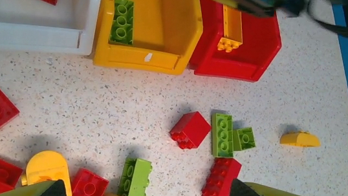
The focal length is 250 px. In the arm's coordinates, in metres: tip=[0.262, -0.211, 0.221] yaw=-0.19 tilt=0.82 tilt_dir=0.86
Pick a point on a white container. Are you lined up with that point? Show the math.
White container: at (28, 37)
Spot straight below the gripper: (63, 171)
Offset right in the picture ≈ -0.044 m
Offset up in the picture ≈ 0.130 m
Picture right, in the arm's axes = (cos(yaw), sin(yaw)) = (cos(-0.19), sin(-0.19)) = (0.982, -0.189)
Picture up, in the arm's axes = (-sin(yaw), cos(yaw)) = (0.189, 0.982)
Move = offset right × picture right + offset up × picture up = -0.044 × (0.982, -0.189) + 0.130 × (0.189, 0.982) = (-0.019, 0.136) m
Goal = tip + move = (0.262, -0.211) + (-0.019, 0.136) = (0.243, -0.075) m
Length of the move = √((-0.019)² + 0.136²) = 0.137 m
Lined up (within 0.02 m)? 0.137 ≥ 0.02, so no
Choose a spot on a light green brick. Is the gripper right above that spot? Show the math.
Light green brick: at (135, 187)
Spot straight below the gripper: (63, 171)
Offset right in the picture ≈ 0.078 m
Offset up in the picture ≈ -0.020 m
Picture right, in the arm's axes = (cos(yaw), sin(yaw)) = (cos(-0.19), sin(-0.19)) = (0.982, -0.189)
Picture up, in the arm's axes = (-sin(yaw), cos(yaw)) = (0.189, 0.982)
Move = offset right × picture right + offset up × picture up = 0.078 × (0.982, -0.189) + (-0.020) × (0.189, 0.982) = (0.073, -0.034) m
Goal = tip + move = (0.262, -0.211) + (0.073, -0.034) = (0.335, -0.245) m
Length of the move = √(0.073² + (-0.034)²) = 0.081 m
Lined up (within 0.02 m)? 0.081 ≥ 0.02, so no
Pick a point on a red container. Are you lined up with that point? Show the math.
Red container: at (261, 37)
Spot straight below the gripper: (63, 171)
Offset right in the picture ≈ 0.273 m
Offset up in the picture ≈ 0.192 m
Picture right, in the arm's axes = (cos(yaw), sin(yaw)) = (cos(-0.19), sin(-0.19)) = (0.982, -0.189)
Picture up, in the arm's axes = (-sin(yaw), cos(yaw)) = (0.189, 0.982)
Move = offset right × picture right + offset up × picture up = 0.273 × (0.982, -0.189) + 0.192 × (0.189, 0.982) = (0.304, 0.137) m
Goal = tip + move = (0.262, -0.211) + (0.304, 0.137) = (0.566, -0.074) m
Length of the move = √(0.304² + 0.137²) = 0.333 m
Lined up (within 0.02 m)? 0.333 ≥ 0.02, so no
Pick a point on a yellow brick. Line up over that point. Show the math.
Yellow brick: at (232, 31)
Spot straight below the gripper: (63, 171)
Offset right in the picture ≈ 0.251 m
Offset up in the picture ≈ 0.214 m
Picture right, in the arm's axes = (cos(yaw), sin(yaw)) = (cos(-0.19), sin(-0.19)) = (0.982, -0.189)
Picture up, in the arm's axes = (-sin(yaw), cos(yaw)) = (0.189, 0.982)
Move = offset right × picture right + offset up × picture up = 0.251 × (0.982, -0.189) + 0.214 × (0.189, 0.982) = (0.287, 0.163) m
Goal = tip + move = (0.262, -0.211) + (0.287, 0.163) = (0.549, -0.048) m
Length of the move = √(0.287² + 0.163²) = 0.330 m
Lined up to begin with (within 0.02 m)? 0.330 ≥ 0.02, so no
